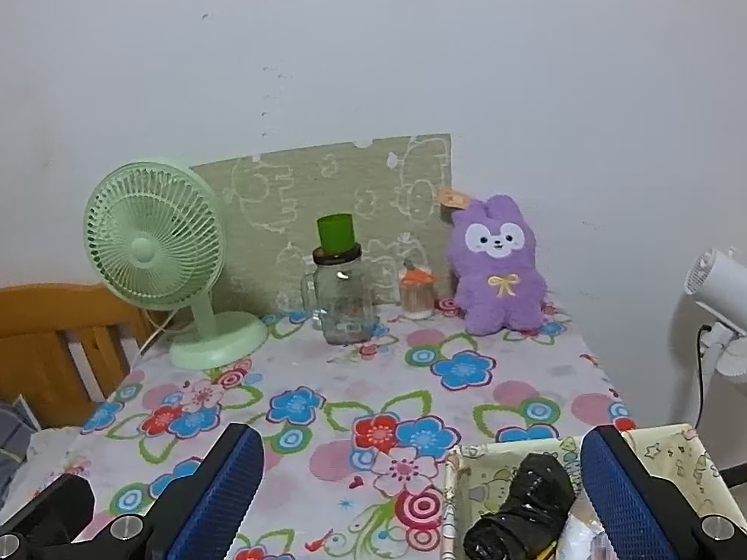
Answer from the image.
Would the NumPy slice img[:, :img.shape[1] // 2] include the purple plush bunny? no
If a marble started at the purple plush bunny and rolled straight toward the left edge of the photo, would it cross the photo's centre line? yes
